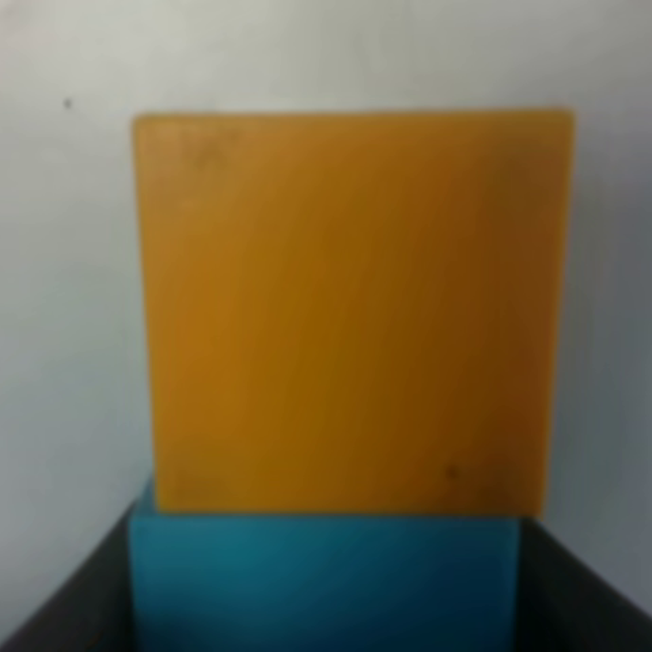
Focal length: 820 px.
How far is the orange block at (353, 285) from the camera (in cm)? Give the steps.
Physical span ≈ 4.2 cm
Edges: (353, 116), (353, 511)
Span in pixels = 511 - 116 = 395 px
Depth = focal length × physical span / span in pixels = 820 × 4.2 / 395 = 8.7 cm
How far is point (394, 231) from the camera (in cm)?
8.0
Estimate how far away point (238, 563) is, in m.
0.093
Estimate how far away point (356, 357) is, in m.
0.084
